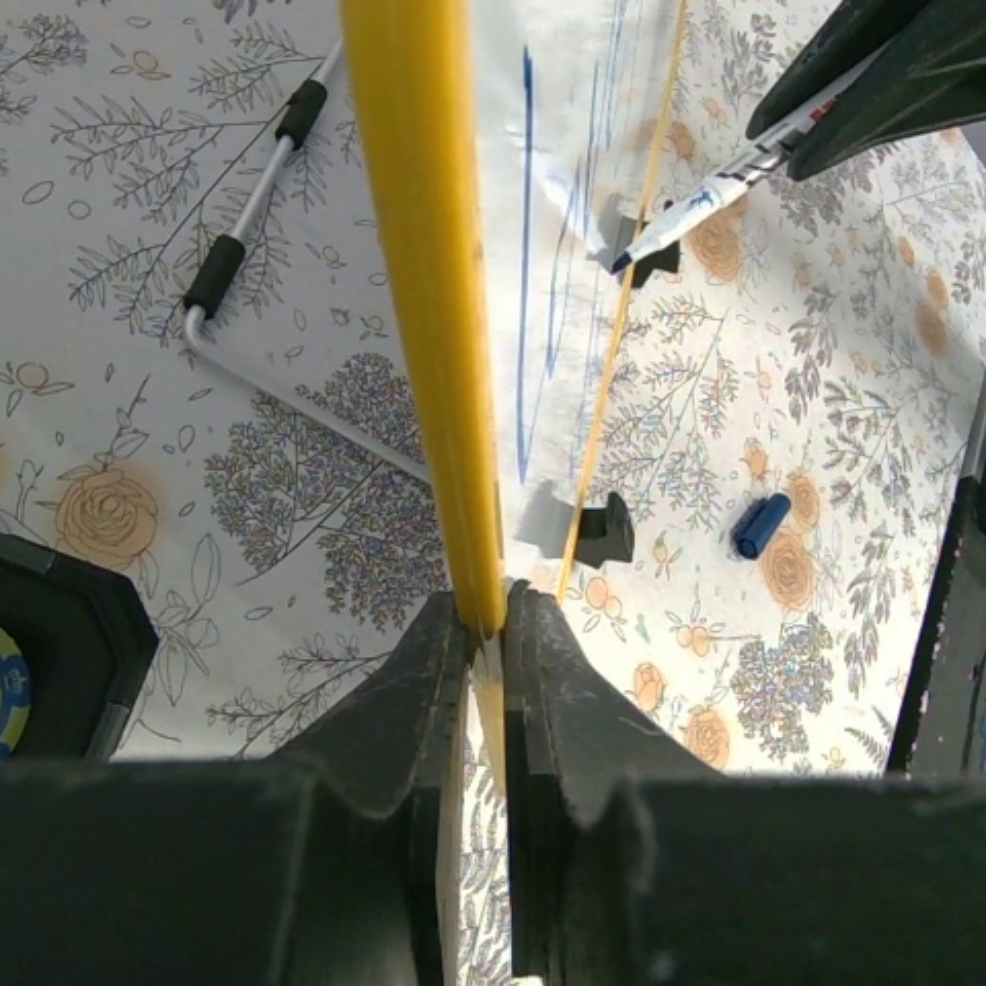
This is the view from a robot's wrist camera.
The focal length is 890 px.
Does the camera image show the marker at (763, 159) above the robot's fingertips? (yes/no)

Yes.

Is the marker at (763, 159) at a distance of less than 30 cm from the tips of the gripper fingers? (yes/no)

Yes.

